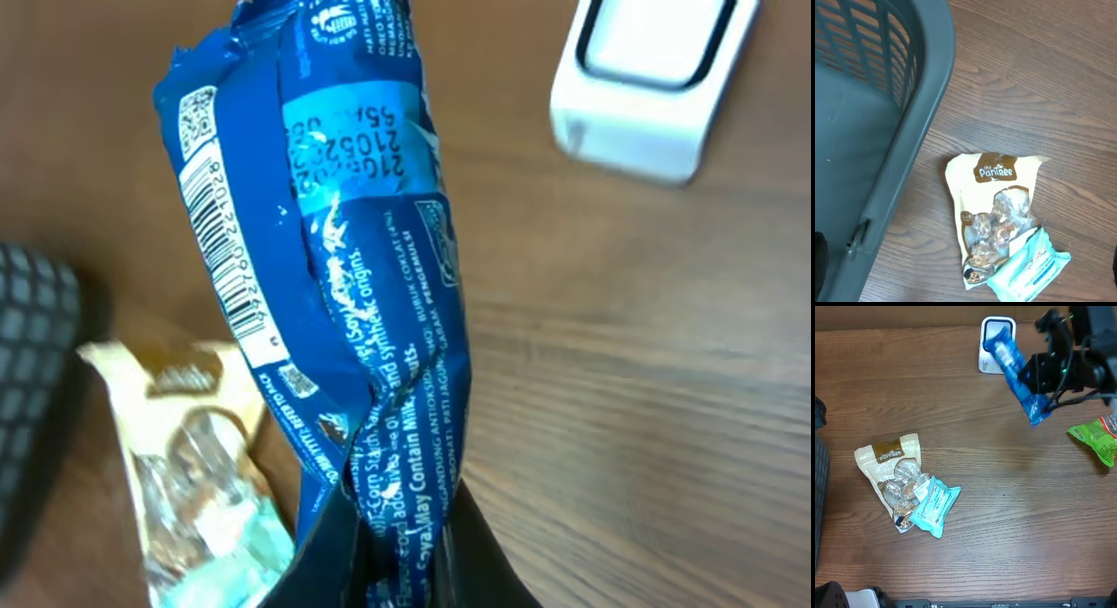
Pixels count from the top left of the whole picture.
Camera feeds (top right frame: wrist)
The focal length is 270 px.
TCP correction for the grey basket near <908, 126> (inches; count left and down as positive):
(1.3, -0.7)
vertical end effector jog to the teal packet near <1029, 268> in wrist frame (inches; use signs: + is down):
10.6
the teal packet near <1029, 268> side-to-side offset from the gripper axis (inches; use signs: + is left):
-3.7
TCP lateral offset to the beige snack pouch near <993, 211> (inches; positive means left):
-1.5
